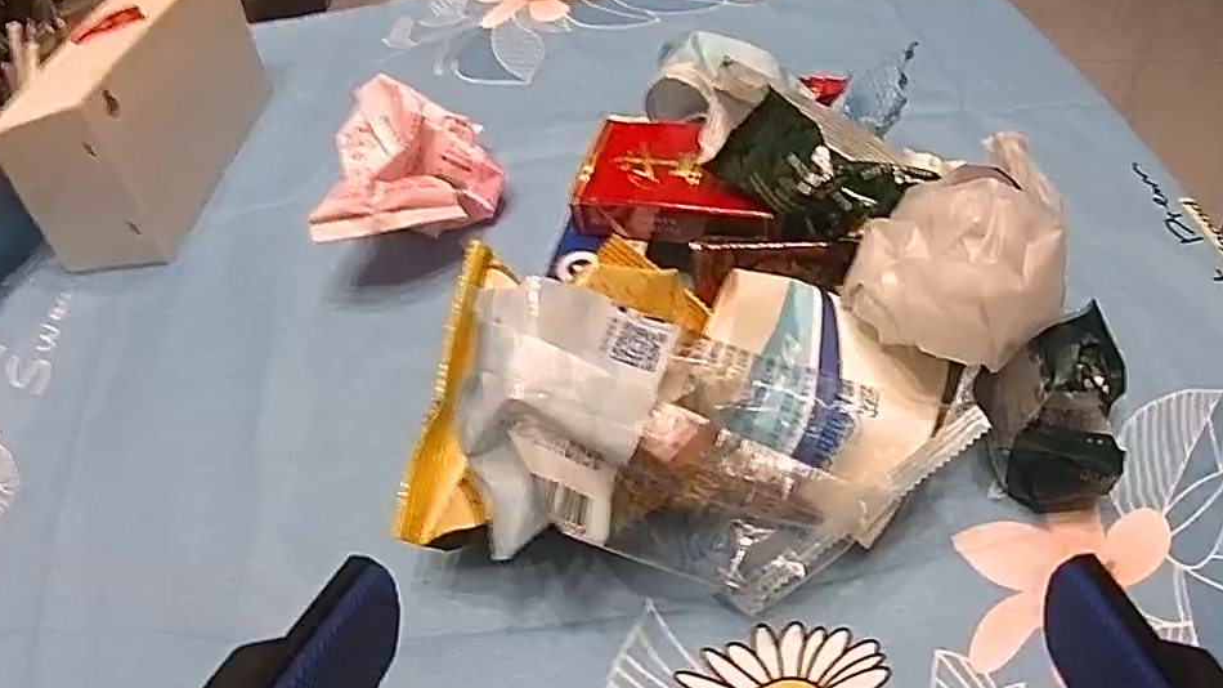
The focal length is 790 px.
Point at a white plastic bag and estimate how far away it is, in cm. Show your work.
Position in the image: (958, 268)
Endpoints: (913, 186), (1016, 351)
Span in the image = sqrt((1016 - 913)**2 + (351 - 186)**2) = 195 px
Real span ~ 6.4 cm
Distance from the camera = focal length * real span / span in the image = 790 * 6.4 / 195 = 25.9 cm
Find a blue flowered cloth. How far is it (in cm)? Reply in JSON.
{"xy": [237, 494], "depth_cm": 28.7}
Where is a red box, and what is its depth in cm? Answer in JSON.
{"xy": [655, 184], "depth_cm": 33.0}
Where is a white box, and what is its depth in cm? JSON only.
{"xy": [134, 126], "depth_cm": 34.2}
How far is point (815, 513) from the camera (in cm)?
24.3
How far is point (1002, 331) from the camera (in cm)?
24.1
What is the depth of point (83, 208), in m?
0.343
